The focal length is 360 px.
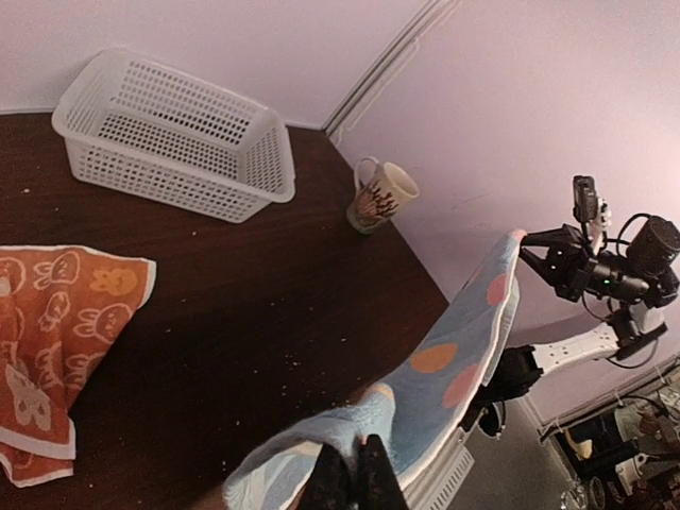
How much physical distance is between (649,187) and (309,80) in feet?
2.65

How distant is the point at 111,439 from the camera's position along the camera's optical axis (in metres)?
0.26

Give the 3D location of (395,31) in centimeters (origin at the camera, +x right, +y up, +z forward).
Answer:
(11.8, 59.7, 77.5)

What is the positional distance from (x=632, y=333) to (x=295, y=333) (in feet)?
2.05

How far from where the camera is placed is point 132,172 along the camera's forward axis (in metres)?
0.39

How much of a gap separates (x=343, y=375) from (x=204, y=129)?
0.49 metres

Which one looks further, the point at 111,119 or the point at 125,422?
the point at 111,119

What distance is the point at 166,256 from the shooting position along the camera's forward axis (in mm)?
425

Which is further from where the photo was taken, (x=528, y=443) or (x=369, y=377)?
(x=528, y=443)

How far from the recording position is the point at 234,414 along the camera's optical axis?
1.191ft

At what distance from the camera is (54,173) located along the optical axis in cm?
36.4

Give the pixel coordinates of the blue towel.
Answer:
[457,361]

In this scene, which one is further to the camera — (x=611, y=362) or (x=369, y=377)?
(x=611, y=362)

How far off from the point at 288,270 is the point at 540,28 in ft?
2.52

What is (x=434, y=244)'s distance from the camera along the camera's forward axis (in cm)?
85.1

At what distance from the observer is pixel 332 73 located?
80.1cm

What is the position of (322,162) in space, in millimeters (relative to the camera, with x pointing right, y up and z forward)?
(-64, 248, 831)

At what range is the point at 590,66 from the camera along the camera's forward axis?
57.3 cm
